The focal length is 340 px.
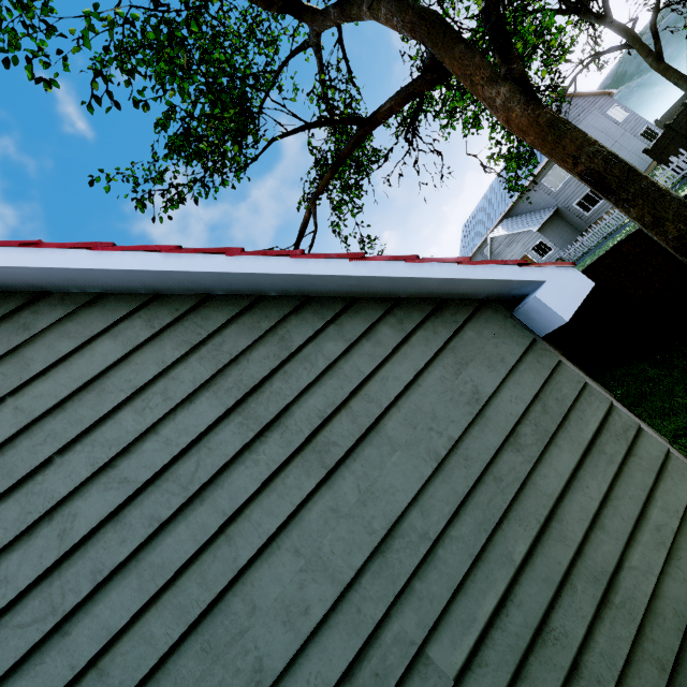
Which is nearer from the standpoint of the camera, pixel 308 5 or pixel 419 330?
pixel 419 330

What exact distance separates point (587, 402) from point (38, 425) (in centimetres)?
377

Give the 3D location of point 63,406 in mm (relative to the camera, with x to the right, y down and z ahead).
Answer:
(-1743, 391, 2141)

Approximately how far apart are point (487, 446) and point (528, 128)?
452cm

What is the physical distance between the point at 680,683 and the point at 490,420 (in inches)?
70.3

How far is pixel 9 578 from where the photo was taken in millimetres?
1794

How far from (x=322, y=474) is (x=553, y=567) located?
1.56 m

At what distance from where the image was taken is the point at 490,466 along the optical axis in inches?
92.8

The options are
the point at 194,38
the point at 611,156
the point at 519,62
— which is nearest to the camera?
the point at 611,156

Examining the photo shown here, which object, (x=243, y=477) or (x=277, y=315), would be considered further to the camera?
(x=277, y=315)

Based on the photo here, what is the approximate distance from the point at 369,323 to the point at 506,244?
31480mm

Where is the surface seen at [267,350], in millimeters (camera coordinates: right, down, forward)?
(-541, 50, 2455)

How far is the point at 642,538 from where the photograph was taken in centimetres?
232

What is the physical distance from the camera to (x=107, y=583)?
1850 millimetres

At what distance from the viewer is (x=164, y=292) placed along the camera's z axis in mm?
2496

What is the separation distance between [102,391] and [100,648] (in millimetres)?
1363

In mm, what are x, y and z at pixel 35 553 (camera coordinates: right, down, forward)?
(-1654, 1129, 1848)

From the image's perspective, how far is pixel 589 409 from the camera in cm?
262

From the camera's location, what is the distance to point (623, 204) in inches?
173

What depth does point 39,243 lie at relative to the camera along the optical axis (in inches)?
86.0

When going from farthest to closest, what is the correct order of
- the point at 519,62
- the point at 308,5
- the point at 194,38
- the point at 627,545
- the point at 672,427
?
the point at 194,38 → the point at 308,5 → the point at 672,427 → the point at 519,62 → the point at 627,545

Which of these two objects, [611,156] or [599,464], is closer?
[599,464]

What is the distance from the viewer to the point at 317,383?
2.42 metres
